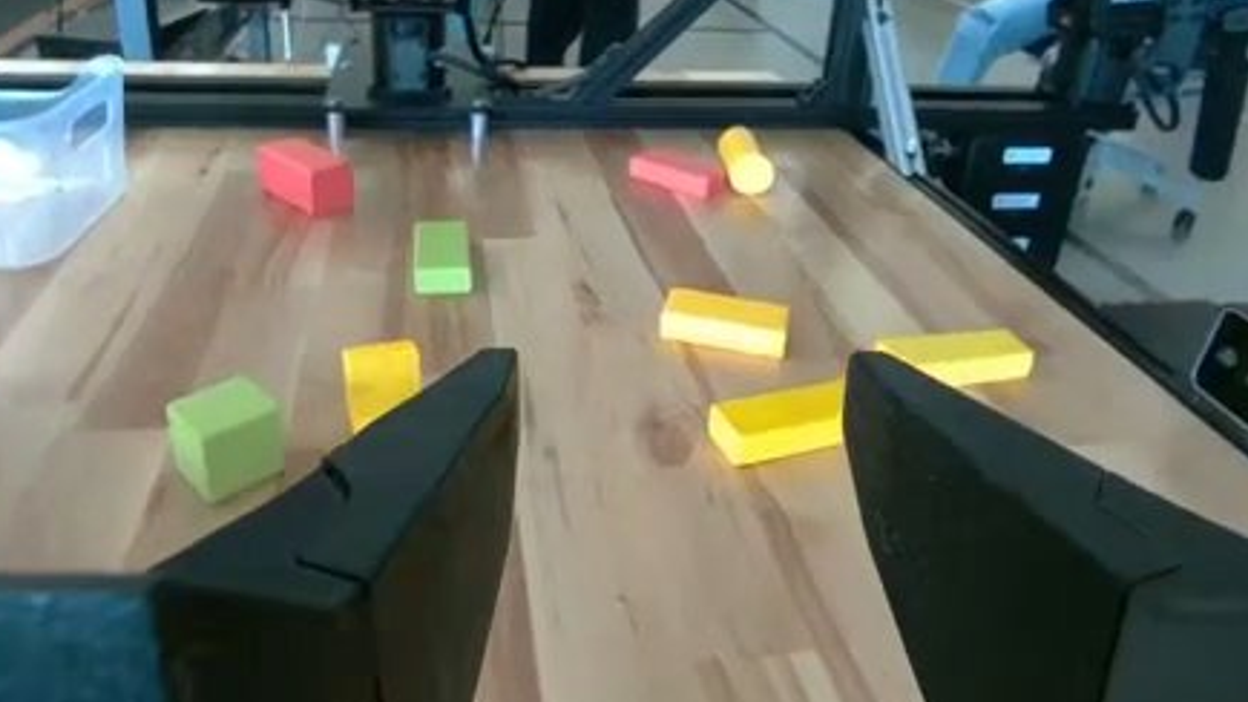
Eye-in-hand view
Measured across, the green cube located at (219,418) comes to 4.1 cm.
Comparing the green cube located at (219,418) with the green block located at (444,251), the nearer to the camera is the green cube.
